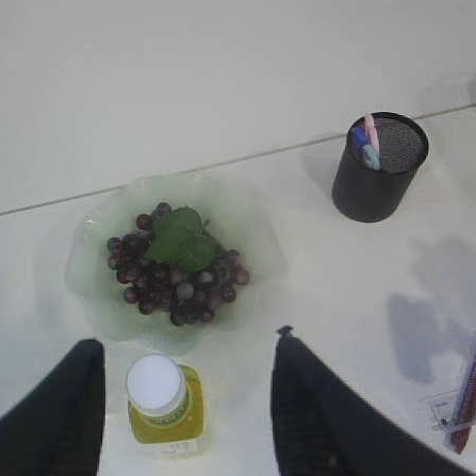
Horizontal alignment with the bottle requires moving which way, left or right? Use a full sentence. Measured against the claw, the bottle lies left.
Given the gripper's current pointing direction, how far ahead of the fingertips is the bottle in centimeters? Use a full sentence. Counting only the direction the gripper points, the bottle is ahead of the jaw tips by 18.9 cm.
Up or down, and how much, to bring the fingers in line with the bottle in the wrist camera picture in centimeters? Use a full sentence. Seen from the wrist camera, the bottle sits off the gripper axis vertically, at 16.3 cm down.
